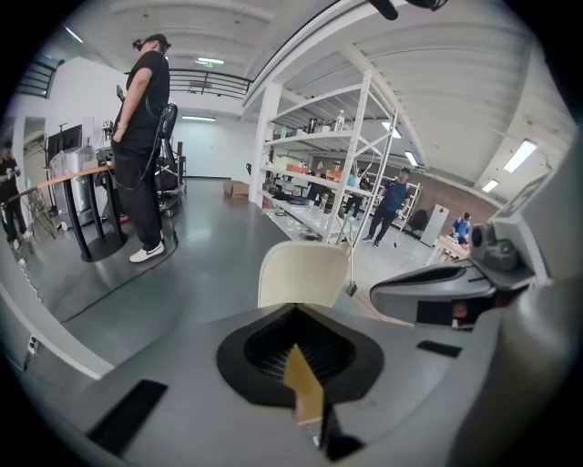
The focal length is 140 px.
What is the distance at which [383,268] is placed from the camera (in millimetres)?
2089

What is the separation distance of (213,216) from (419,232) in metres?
6.839

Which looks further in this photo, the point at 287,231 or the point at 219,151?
the point at 219,151

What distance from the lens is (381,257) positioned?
8.047 ft

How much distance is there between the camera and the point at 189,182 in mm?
3173

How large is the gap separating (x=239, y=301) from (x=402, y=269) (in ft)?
8.954

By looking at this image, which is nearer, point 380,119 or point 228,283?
point 228,283

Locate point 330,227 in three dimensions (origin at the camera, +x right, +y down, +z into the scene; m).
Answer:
(0.275, -0.092, 1.147)

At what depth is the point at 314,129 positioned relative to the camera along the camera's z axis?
1213mm

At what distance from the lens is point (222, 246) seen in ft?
3.883

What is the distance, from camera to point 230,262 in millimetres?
1040

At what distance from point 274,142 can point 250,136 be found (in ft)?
11.875

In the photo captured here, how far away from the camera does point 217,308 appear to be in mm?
682

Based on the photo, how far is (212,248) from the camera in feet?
3.709

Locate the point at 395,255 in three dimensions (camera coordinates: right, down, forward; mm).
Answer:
(2180, 386, 2695)

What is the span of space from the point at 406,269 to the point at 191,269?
3241mm

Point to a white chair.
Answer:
[303, 274]

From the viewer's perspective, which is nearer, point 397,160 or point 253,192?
point 253,192
